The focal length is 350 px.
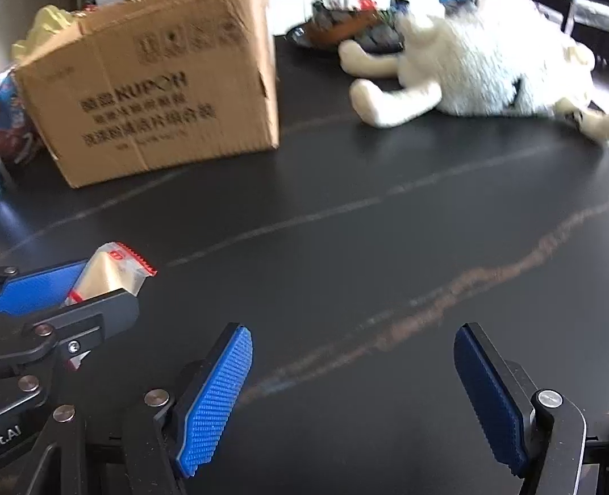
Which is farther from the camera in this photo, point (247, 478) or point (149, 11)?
point (149, 11)

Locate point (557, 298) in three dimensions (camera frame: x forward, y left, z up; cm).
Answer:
(18.6, -16.5, -3.6)

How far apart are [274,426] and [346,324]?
72 mm

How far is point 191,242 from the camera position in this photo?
0.253 meters

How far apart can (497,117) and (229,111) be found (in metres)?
0.278

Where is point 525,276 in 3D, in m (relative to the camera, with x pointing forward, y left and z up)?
(0.200, -0.147, -0.021)

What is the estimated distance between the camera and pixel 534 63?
0.268m

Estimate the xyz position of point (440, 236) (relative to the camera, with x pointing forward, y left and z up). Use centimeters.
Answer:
(23.1, -9.4, 0.8)

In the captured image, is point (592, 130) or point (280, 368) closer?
point (280, 368)

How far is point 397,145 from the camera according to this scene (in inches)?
11.81

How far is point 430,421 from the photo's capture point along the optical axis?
15.7cm

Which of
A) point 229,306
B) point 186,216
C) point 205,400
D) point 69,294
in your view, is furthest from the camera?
point 186,216

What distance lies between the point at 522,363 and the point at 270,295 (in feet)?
0.520

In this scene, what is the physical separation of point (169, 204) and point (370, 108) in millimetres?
197

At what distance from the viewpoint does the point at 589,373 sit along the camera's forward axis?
5.91 inches

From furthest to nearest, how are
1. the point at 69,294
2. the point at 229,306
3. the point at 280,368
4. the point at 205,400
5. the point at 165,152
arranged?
the point at 165,152 → the point at 229,306 → the point at 280,368 → the point at 69,294 → the point at 205,400

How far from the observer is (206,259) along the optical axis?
0.793 ft

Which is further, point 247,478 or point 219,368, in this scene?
point 247,478

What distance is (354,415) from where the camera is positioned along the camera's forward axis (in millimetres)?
166

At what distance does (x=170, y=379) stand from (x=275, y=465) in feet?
0.259

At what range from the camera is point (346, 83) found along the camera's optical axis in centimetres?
39.0

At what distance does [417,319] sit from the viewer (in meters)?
0.195

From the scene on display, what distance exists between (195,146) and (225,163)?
3.3cm
